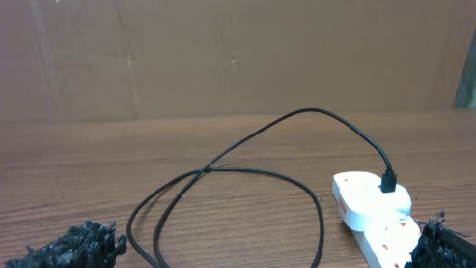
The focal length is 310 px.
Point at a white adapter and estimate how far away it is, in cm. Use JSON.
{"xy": [374, 210], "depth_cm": 30.7}
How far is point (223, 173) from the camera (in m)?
0.450
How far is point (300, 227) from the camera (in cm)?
35.5
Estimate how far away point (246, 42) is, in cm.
58.3
